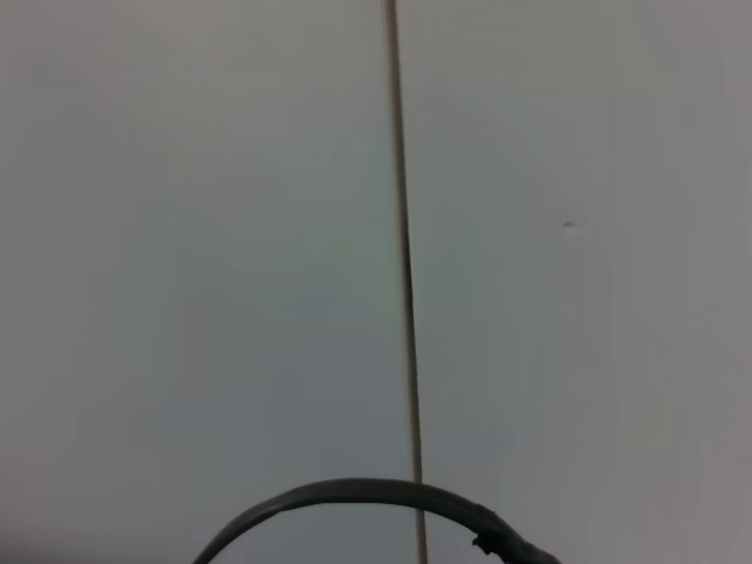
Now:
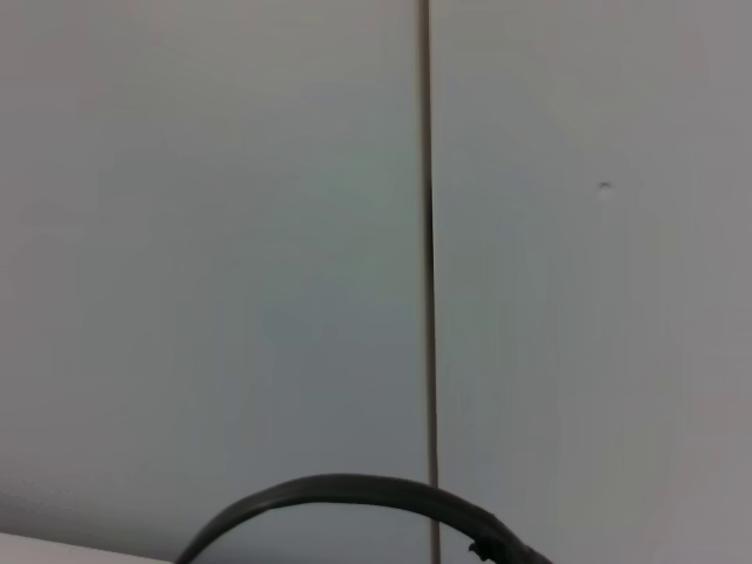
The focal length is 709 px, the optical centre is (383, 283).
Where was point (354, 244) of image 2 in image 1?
[335, 286]
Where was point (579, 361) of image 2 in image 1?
[554, 392]
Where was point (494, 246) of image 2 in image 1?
[468, 284]
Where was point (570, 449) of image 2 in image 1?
[550, 479]
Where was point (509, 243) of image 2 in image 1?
[482, 281]
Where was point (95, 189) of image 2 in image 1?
[87, 240]
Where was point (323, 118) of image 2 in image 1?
[303, 167]
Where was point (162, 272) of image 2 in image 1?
[153, 317]
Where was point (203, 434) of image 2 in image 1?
[195, 475]
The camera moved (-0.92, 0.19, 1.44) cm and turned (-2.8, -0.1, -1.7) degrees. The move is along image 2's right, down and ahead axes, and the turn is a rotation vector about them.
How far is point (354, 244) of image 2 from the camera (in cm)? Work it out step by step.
Same point in image 1: (335, 286)
Lens distortion: small
With the camera's turn undone = (335, 286) rotated by (2.8, 0.1, 1.7) degrees = (337, 250)
Shift in x = 337 - 354 = -17 px
Pixels from centre = 337 - 383 = -46 px
Depth = (focal length · move right - pixels from centre · move ahead) / shift = (709 · (-0.92) - (-46) · 1.44) / (-17) = (-652.28 - (-66.24)) / (-17) = -586.04 / (-17) = 34.5 cm
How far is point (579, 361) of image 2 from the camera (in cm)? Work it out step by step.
Same point in image 1: (554, 392)
Lens distortion: small
With the camera's turn undone = (554, 392) rotated by (2.8, 0.1, 1.7) degrees = (551, 362)
Shift in x = 551 - 579 = -28 px
Pixels from centre = 551 - 383 = 168 px
Depth = (focal length · move right - pixels from centre · move ahead) / shift = (709 · (-0.92) - 168 · 1.44) / (-28) = (-652.28 - 241.92) / (-28) = -894.2 / (-28) = 31.9 cm
